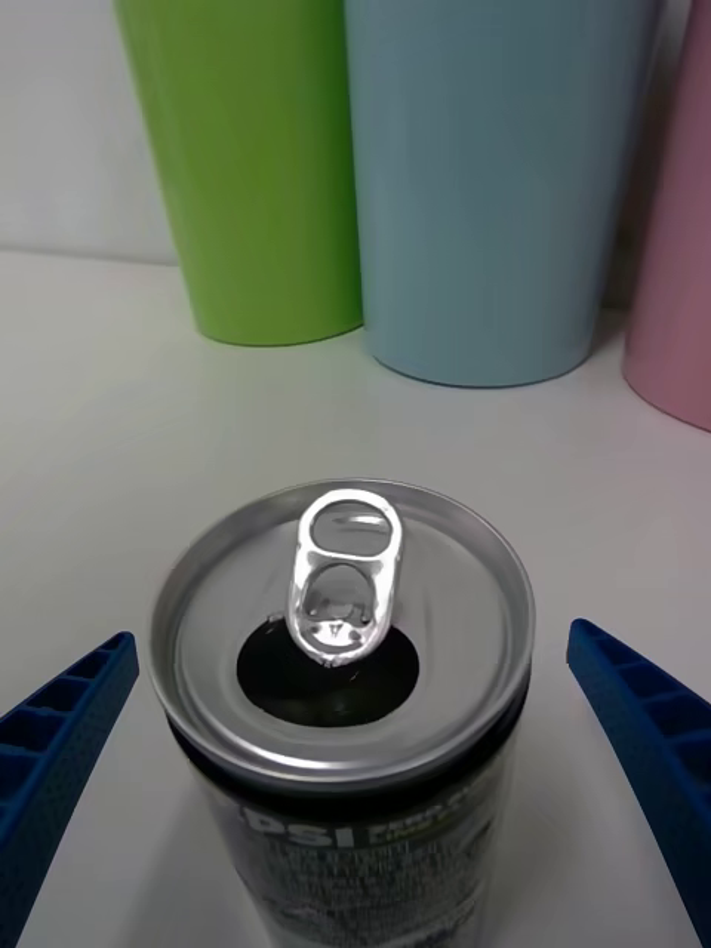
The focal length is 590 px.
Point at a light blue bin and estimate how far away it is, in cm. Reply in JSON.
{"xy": [489, 179], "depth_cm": 27.0}
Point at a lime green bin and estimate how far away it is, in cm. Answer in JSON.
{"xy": [251, 134], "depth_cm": 32.7}
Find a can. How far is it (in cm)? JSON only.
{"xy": [351, 705], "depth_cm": 7.1}
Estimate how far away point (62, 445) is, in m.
0.32
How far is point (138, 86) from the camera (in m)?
0.34
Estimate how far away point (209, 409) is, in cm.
34.0
